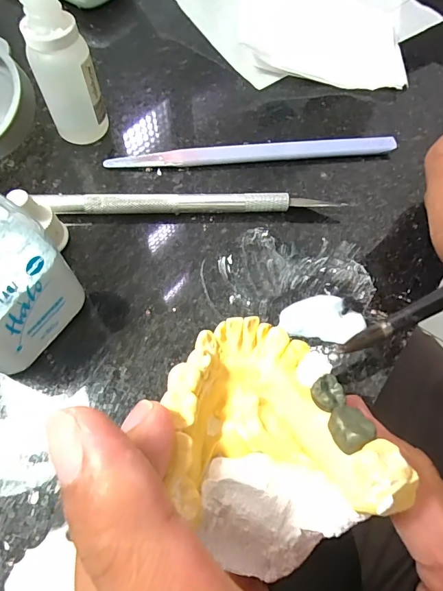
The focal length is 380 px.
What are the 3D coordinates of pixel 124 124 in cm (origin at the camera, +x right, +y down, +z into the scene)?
(-4.9, -8.7, 19.3)

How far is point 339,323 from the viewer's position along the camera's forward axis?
0.15 m

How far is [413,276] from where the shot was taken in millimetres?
160

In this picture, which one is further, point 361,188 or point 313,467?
point 361,188

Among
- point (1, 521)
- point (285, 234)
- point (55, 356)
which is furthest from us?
point (285, 234)

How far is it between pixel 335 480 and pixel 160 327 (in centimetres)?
8.0

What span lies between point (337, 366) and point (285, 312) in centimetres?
2.8

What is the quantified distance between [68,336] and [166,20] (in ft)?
0.66

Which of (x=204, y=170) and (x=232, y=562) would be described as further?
(x=204, y=170)

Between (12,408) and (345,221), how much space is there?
5.98 inches

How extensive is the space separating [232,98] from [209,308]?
0.403 feet

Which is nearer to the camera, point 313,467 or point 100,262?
point 313,467

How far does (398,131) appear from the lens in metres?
0.20

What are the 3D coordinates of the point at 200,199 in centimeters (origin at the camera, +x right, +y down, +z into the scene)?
(-0.9, -4.2, 16.7)

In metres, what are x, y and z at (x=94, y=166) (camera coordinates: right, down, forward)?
(-0.060, -0.061, 0.181)

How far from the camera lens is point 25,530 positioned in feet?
0.38

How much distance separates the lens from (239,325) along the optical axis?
4.58 inches

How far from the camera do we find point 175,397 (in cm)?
9.8

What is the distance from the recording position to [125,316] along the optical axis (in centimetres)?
14.9

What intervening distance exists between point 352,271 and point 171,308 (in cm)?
7.7

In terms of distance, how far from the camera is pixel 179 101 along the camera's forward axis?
7.98 inches

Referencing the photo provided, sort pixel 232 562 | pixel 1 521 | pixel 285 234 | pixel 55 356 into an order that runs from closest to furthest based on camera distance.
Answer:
1. pixel 232 562
2. pixel 1 521
3. pixel 55 356
4. pixel 285 234

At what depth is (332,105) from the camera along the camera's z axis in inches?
8.03
